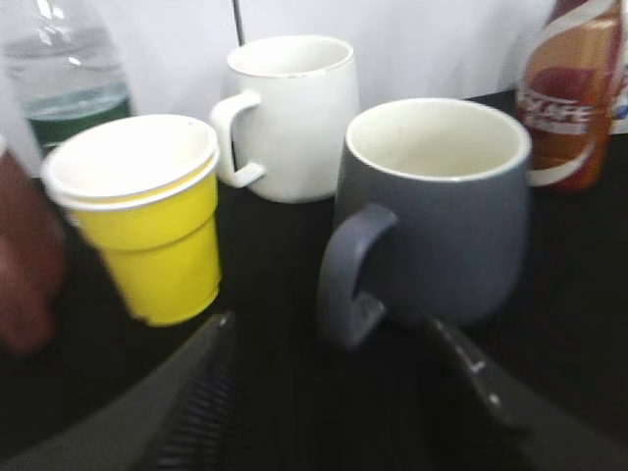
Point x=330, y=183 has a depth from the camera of 32.1 cm.
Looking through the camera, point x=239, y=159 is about 32.5 cm away.
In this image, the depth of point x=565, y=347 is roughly 21.3 cm.
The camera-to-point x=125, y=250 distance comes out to 21.0 cm.
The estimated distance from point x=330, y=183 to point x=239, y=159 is 6.3 cm.
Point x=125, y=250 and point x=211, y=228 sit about 4.2 cm from each other.
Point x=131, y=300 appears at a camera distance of 23.7 cm.
